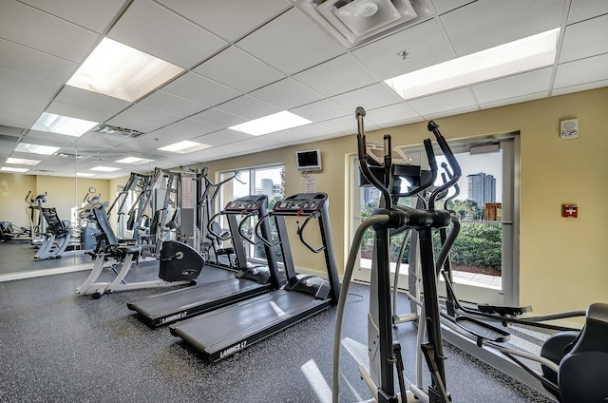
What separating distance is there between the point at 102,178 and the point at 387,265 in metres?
7.21

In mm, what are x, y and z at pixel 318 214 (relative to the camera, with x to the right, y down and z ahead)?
(175, 152, 3182)

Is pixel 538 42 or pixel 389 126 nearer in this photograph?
pixel 538 42

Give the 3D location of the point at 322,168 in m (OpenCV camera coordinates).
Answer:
(0.35, -0.63, 5.13)

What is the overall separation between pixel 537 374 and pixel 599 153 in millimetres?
2514

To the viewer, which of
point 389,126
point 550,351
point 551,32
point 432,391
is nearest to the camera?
point 432,391

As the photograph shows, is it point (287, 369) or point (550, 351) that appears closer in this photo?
point (550, 351)

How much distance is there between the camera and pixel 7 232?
559 centimetres

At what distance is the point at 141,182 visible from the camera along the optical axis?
5.58 metres

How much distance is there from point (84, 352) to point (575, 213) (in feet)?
16.5

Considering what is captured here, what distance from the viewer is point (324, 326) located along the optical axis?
117 inches

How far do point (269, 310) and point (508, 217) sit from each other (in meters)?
3.19

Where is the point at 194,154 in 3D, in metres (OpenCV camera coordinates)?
(-2.59, -1.11, 6.33)

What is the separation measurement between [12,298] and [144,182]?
2.59 metres

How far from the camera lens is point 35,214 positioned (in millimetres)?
5832

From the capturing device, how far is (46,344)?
252cm

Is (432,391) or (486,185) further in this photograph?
(486,185)

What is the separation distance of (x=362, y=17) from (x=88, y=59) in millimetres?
2485

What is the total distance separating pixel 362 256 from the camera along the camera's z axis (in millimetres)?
4832

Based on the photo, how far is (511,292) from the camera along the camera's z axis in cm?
338

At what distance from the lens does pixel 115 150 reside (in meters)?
5.72

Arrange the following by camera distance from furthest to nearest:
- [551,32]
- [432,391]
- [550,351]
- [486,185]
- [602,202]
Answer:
[486,185] → [602,202] → [551,32] → [550,351] → [432,391]

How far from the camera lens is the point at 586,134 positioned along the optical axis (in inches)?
112
